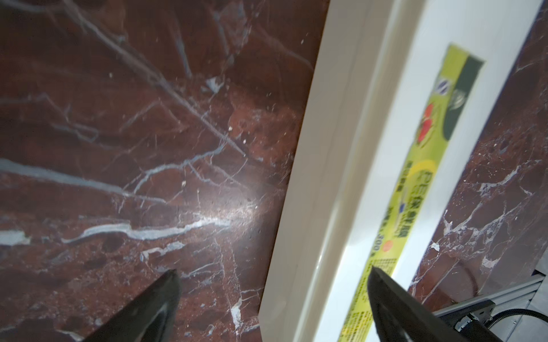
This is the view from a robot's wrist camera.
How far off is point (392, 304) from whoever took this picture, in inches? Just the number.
3
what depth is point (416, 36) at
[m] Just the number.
0.08
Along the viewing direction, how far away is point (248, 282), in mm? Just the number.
213
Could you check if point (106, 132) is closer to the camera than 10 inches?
Yes.
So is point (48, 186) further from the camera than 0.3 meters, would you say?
No.
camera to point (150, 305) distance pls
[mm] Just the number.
74
